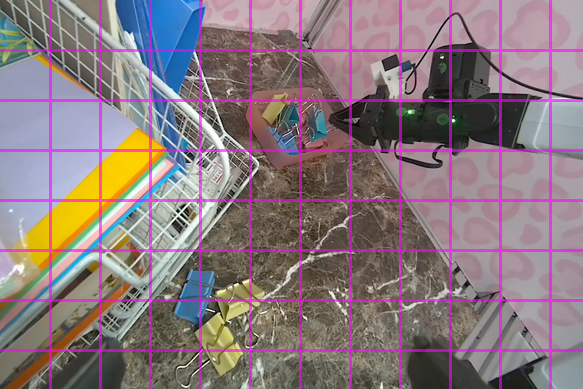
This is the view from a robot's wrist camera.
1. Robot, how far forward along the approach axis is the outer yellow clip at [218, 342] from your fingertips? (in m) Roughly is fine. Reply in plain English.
The outer yellow clip at [218, 342]: 0.16 m.
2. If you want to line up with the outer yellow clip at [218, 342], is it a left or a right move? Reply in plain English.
left
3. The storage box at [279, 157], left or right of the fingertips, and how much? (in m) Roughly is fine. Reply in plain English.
Roughly 0.02 m to the right for the storage box at [279, 157].
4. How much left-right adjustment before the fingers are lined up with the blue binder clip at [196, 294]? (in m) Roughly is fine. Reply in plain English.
Just about 0.08 m to the left.
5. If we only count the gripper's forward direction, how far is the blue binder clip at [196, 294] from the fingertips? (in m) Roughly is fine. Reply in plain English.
The blue binder clip at [196, 294]: 0.19 m.
